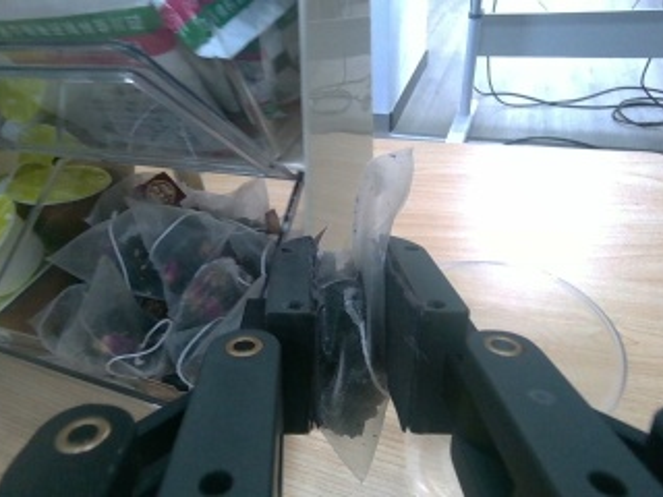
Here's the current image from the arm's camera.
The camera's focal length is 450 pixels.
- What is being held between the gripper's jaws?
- A mesh tea bag
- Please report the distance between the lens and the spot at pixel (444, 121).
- 183.8 cm.
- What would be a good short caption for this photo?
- Robot gripper picking up a tea bag
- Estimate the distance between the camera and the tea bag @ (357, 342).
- 8.9 cm.
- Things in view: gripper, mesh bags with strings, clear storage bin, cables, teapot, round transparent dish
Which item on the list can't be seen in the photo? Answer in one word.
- Teapot
